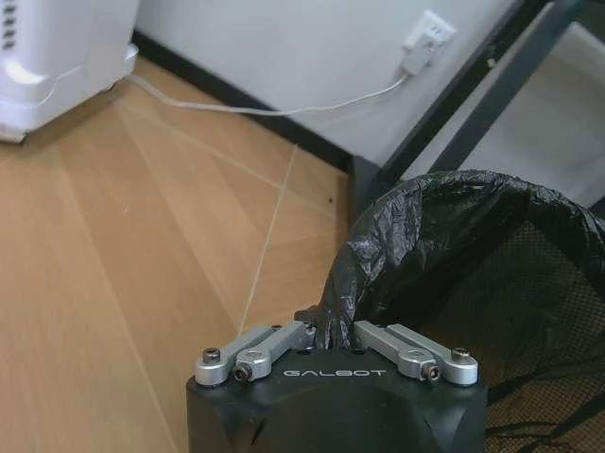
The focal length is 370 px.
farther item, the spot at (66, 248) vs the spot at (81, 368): The spot at (66, 248)
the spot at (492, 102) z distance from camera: 62.6 centimeters
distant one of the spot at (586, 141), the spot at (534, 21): The spot at (586, 141)
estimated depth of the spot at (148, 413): 39.7 centimeters
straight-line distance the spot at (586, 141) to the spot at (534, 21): 40.1 centimeters
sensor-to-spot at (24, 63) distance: 44.8 centimeters
